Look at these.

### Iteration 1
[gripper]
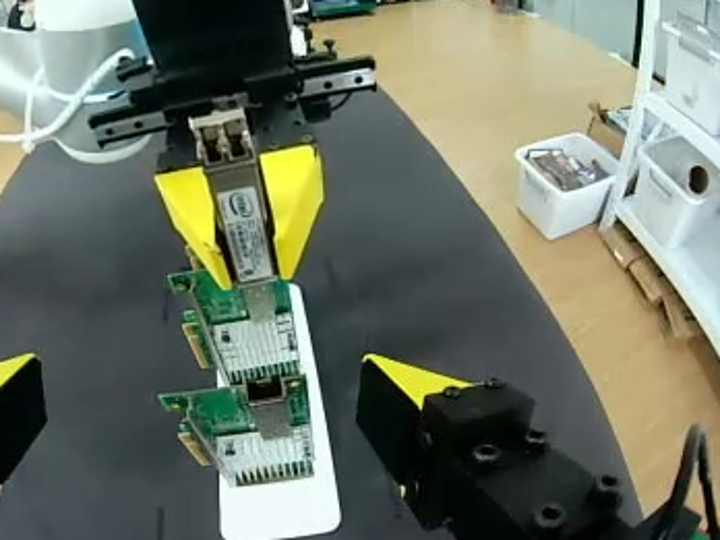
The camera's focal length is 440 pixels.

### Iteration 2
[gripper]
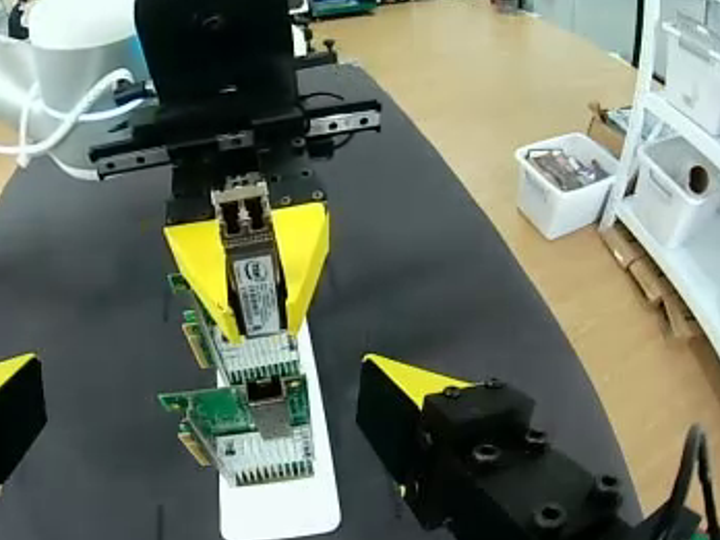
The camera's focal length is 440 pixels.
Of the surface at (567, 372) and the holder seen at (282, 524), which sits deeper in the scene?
That's the surface at (567, 372).
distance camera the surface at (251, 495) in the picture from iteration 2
It's about 0.27 m away.
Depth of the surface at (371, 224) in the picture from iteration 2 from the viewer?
Its depth is about 0.47 m.
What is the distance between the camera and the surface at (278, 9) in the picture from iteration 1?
Looks like 0.17 m.
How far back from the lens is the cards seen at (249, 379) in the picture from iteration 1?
Estimated at 0.18 m.
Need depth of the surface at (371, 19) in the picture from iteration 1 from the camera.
The depth is 3.37 m.
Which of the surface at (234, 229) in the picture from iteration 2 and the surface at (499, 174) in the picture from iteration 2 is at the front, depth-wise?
Should be the surface at (234, 229) in the picture from iteration 2.
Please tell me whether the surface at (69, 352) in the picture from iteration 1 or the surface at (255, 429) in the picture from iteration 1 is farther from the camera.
The surface at (69, 352) in the picture from iteration 1, by depth.
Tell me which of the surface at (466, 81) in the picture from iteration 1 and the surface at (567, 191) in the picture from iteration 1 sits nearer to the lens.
The surface at (567, 191) in the picture from iteration 1 is in front.
